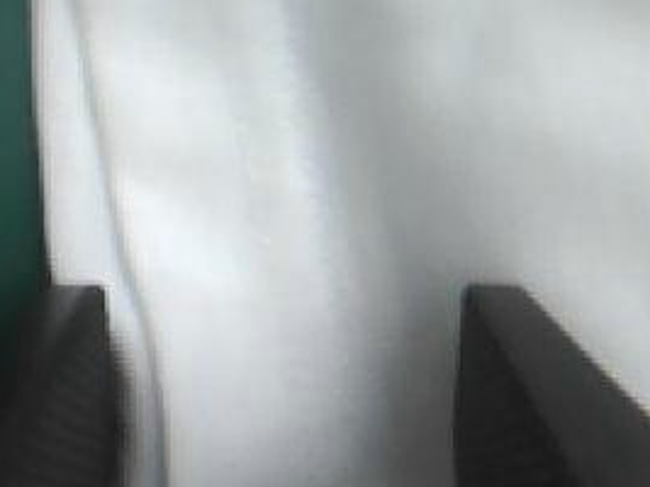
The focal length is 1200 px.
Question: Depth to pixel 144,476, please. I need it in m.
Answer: 0.120m.

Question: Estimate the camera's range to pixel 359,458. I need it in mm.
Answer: 124mm.

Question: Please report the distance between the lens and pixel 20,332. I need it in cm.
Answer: 10.6cm.

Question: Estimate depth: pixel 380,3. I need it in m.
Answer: 0.121m.

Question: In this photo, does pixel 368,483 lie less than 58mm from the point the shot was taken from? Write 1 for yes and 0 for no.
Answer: 0

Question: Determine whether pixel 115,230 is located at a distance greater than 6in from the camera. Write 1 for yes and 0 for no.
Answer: 0

